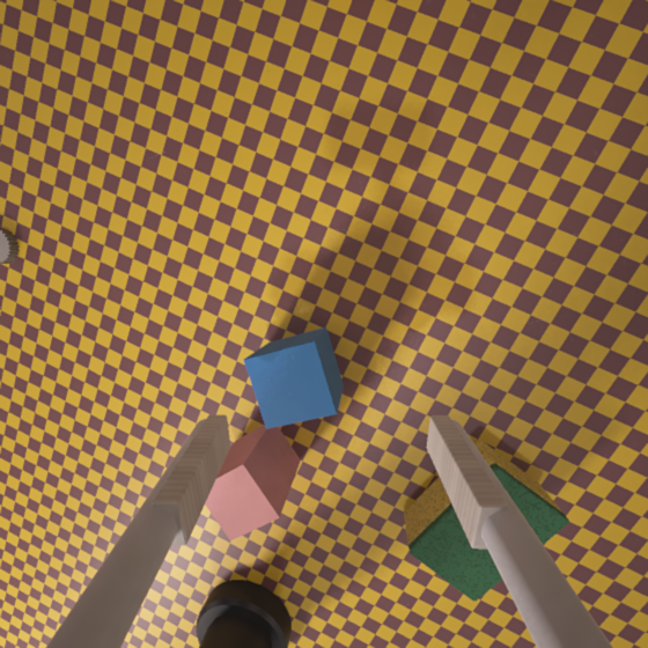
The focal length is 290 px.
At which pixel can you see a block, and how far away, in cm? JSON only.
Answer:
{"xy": [253, 481], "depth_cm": 18.9}

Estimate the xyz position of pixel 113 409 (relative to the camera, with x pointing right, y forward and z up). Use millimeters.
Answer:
(-196, 271, -79)

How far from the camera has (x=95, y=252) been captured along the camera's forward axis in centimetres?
24.8

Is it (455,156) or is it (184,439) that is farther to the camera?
(184,439)

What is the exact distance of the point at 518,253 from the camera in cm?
19.9

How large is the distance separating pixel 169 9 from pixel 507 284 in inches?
12.17

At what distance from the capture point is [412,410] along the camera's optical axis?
22.8 cm

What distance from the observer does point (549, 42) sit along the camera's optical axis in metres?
0.178

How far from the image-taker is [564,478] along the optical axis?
21.9cm

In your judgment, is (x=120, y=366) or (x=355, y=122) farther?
(x=120, y=366)

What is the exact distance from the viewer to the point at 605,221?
0.618ft

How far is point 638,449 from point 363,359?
20.4 centimetres

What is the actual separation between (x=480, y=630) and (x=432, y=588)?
55 mm

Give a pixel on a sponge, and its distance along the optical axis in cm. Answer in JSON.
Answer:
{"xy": [448, 537], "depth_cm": 20.2}

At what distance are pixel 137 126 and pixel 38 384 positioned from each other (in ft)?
0.834

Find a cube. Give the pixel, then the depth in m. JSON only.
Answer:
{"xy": [295, 378], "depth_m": 0.185}

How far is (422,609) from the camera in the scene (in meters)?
0.256

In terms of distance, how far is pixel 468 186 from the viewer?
0.647 feet

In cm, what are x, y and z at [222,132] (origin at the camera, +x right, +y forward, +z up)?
(-7.5, 21.6, 14.2)
